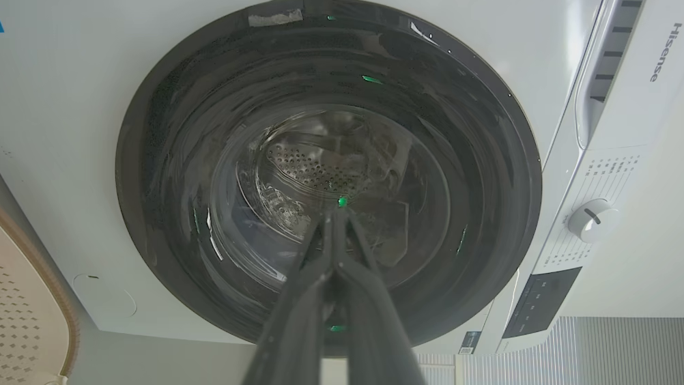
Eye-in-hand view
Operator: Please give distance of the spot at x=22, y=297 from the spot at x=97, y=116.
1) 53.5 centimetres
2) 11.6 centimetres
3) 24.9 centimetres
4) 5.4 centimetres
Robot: 3
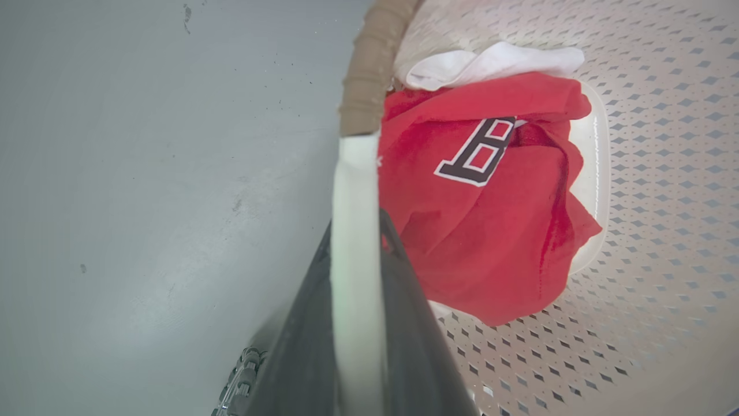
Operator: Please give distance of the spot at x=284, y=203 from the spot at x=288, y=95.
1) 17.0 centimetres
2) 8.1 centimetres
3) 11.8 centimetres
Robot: 1
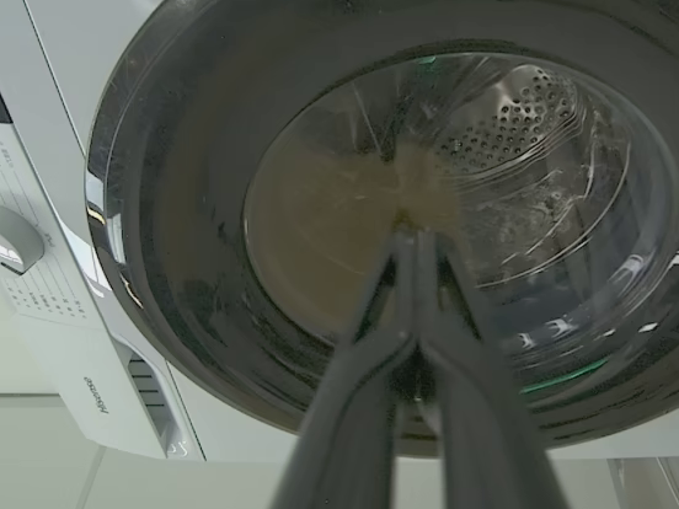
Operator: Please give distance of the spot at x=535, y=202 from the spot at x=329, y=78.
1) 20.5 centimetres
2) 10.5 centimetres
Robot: 1
